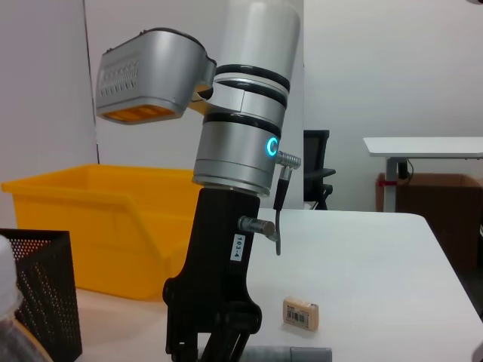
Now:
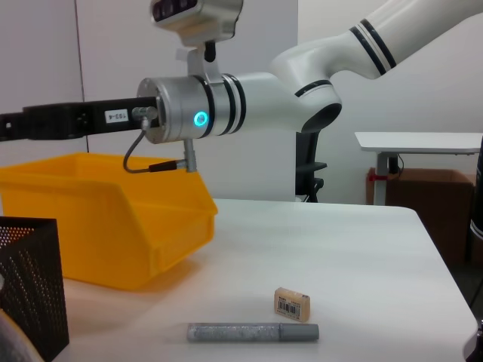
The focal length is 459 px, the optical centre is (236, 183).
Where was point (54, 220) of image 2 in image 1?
[67, 232]
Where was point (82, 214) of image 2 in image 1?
[94, 225]
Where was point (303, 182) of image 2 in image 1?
[311, 188]
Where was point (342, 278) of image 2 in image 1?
[351, 286]
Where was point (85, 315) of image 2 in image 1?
[97, 325]
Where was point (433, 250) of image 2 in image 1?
[442, 257]
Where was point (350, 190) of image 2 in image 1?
[360, 196]
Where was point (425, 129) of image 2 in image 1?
[434, 134]
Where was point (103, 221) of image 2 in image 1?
[114, 232]
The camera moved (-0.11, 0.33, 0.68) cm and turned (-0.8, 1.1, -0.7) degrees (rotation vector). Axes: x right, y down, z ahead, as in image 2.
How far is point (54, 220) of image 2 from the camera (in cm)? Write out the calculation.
Match in image 1: (67, 232)
Lens distortion: small
With the camera's turn undone = (67, 232) rotated by (0.8, -1.1, 0.7) degrees = (57, 224)
Parallax in y = 224 − 220 = 4 px, too small to triangulate
Depth by eye ≈ 36.1 cm
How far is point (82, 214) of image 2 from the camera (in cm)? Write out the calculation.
Match in image 1: (94, 225)
Lens distortion: small
With the camera's turn undone = (94, 225) rotated by (0.8, -1.1, 0.7) degrees = (84, 217)
Parallax in y = 217 − 214 = 3 px, too small to triangulate
Depth by eye ≈ 47.4 cm
